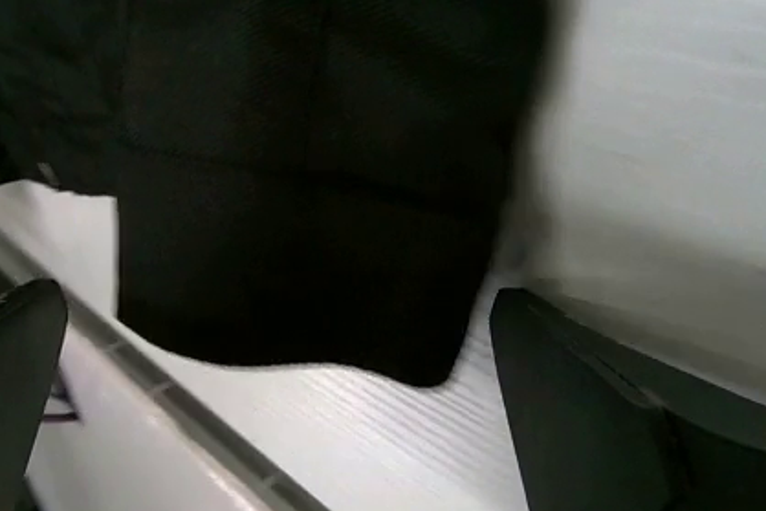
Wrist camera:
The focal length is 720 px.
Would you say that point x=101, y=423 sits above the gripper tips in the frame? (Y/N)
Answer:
N.
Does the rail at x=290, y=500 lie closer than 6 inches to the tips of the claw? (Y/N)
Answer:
N.
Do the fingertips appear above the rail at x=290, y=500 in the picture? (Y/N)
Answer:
Y.
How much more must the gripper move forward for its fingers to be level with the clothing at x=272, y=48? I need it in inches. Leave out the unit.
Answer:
0.8
